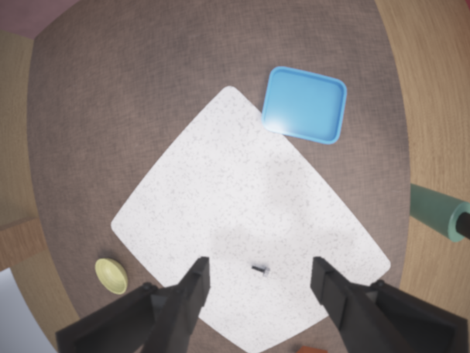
How far is the tray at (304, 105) from my fingertips?
[A] 5.3 inches [B] 2.6 inches [C] 10.9 inches
-> [C] 10.9 inches
wrist cam says up or down from the tool axis for the point at (170, 68)?
[A] up [B] down
-> [A] up
how far ahead along the gripper direction is the bolt
[A] 9.3 inches [B] 14.7 inches [C] 23.3 inches [D] 36.8 inches
-> [A] 9.3 inches
I'd like the distance from the camera to the point at (170, 68).
[A] 13.8 inches [B] 24.9 inches
-> [A] 13.8 inches
Is the point at (170, 68) positioned to the left or right of the gripper in this frame?
[A] right [B] left
-> [B] left
